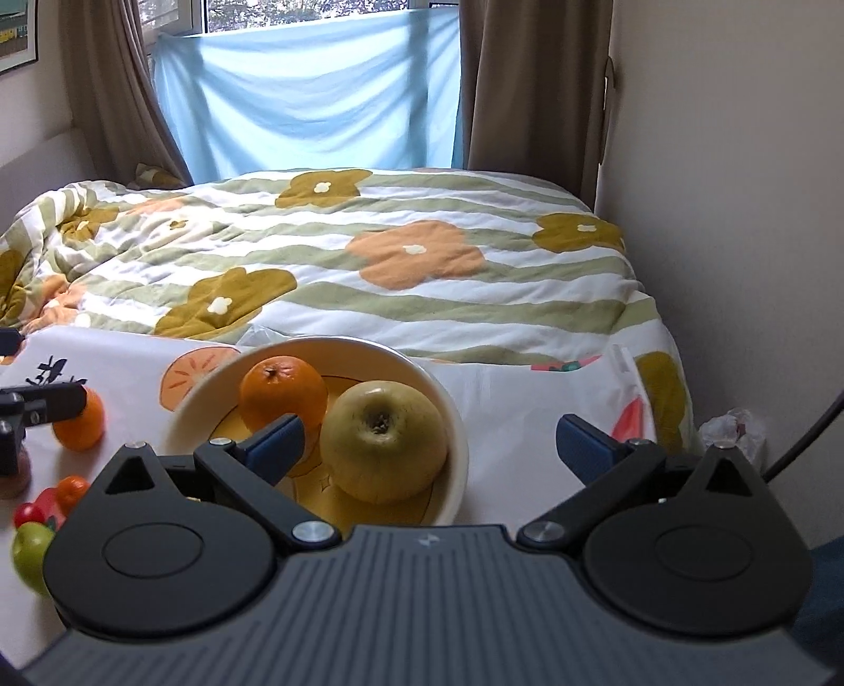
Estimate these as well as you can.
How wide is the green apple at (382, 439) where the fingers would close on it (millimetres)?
Approximately 70 mm
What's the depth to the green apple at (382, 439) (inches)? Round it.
Approximately 8 in
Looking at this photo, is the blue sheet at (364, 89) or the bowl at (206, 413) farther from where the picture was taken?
The blue sheet
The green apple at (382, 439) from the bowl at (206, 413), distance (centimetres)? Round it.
Approximately 15 cm
